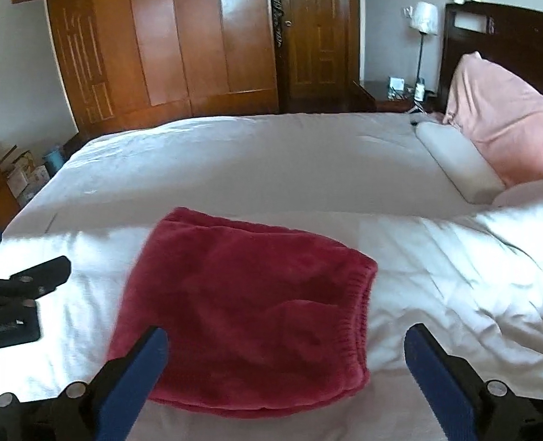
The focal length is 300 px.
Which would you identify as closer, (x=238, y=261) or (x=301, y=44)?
(x=238, y=261)

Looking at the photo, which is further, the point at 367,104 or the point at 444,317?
the point at 367,104

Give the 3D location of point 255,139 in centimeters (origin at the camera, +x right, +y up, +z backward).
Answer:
(-6.8, 34.6, -124.0)

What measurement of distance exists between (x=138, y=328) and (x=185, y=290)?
7.4 centimetres

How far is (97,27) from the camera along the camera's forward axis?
1969 millimetres

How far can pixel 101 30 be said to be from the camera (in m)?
2.000

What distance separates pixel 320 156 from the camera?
3.538ft

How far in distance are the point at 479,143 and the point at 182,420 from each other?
116.6 cm

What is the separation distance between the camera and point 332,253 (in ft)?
1.125

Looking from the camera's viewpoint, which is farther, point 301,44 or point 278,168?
point 301,44

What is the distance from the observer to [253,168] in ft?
3.446

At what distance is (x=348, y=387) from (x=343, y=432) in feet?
0.370

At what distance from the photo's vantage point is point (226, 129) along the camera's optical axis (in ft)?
4.466

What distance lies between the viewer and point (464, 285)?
0.426 meters

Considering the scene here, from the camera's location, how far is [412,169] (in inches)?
38.19

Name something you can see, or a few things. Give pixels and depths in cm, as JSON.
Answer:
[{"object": "pink pillow", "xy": [512, 133], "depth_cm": 66.8}, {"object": "red fleece pants", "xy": [249, 310], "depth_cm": 32.2}]

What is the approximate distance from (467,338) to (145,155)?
135.5 centimetres

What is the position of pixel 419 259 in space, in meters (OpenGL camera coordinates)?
(0.257, -0.063, -0.469)
